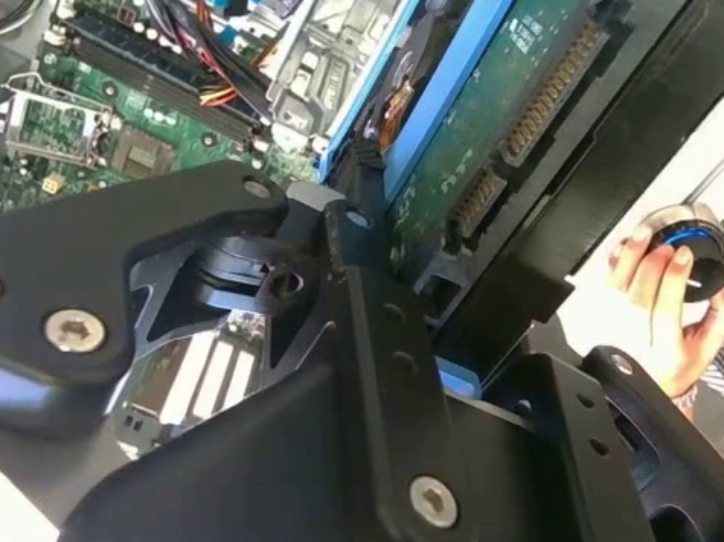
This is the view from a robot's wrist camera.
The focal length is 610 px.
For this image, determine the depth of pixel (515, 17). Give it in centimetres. 10.9 cm
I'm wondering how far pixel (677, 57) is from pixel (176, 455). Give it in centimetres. 8.1 cm
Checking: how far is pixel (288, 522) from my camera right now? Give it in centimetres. 6.2 cm
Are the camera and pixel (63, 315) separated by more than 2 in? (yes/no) Yes
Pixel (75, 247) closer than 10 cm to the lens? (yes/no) Yes
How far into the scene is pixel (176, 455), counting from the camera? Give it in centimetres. 6.3 cm
